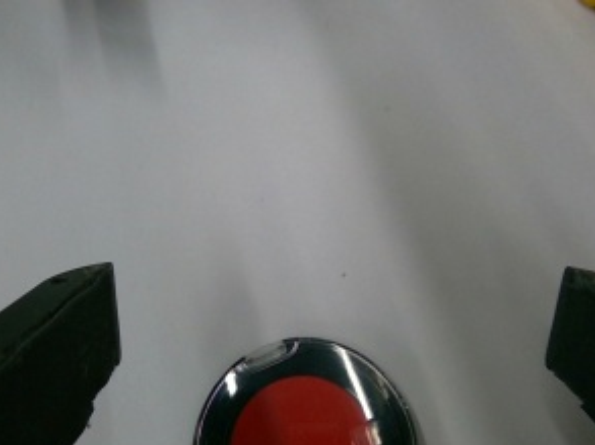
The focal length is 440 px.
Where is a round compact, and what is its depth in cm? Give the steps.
Position in the image: (307, 425)
Edges: (202, 412), (407, 412)
Apparent span = 407 - 202 = 205 px
Real span: about 5.7 cm
Distance from the camera = focal length * real span / apparent span = 440 * 5.7 / 205 = 12.2 cm
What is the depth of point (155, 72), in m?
0.187
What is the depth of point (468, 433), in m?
0.127
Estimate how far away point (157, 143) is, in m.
0.171
